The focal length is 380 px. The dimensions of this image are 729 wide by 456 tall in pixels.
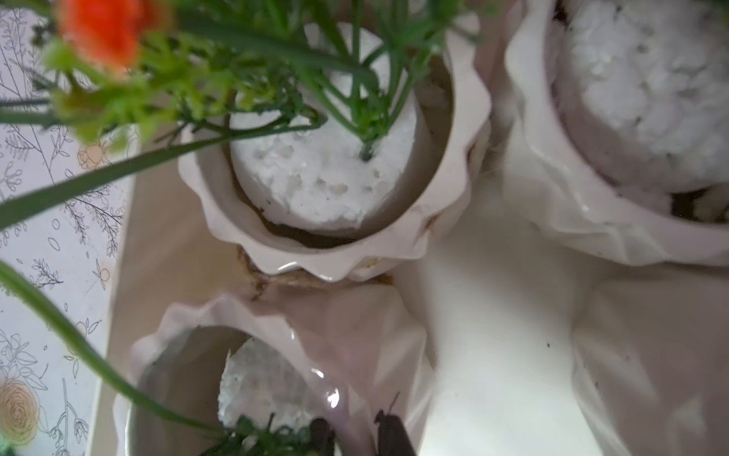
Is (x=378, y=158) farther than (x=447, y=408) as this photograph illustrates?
No

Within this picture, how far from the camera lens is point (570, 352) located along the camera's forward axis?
156mm

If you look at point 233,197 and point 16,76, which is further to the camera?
point 16,76

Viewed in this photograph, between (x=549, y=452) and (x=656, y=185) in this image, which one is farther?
(x=549, y=452)

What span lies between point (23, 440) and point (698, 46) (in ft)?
1.20

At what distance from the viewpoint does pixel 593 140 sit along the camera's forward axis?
102 mm

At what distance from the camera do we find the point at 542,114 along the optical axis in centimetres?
8.7

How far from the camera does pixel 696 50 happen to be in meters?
0.09

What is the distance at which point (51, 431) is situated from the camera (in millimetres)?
228

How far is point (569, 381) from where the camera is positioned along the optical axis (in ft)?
0.51

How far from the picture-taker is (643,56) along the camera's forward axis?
0.10 m

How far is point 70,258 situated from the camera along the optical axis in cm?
22.4

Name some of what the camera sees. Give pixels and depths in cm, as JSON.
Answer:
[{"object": "orange-flowered pot", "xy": [326, 157], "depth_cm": 10.7}]

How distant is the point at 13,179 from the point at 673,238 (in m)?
0.33

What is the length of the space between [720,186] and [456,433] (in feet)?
0.41

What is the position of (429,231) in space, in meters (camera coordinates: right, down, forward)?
(0.017, 0.001, 0.101)

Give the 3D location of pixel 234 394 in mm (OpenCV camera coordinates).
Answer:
(-38, 45, 110)

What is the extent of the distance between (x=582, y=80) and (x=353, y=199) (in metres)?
0.06
